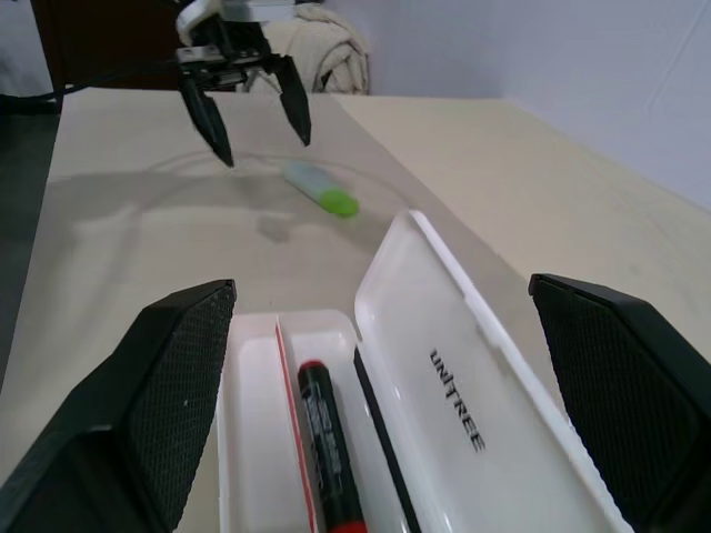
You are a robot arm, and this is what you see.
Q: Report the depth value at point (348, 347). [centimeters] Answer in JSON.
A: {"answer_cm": 29.4}
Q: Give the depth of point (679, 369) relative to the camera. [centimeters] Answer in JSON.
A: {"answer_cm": 6.2}
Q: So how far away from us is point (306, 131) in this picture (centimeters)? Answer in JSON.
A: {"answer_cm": 35.6}
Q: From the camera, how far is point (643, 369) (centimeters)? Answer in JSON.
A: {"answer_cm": 6.5}
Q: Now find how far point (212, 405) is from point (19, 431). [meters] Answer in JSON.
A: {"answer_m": 0.205}
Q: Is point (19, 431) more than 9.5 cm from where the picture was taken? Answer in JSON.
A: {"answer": true}
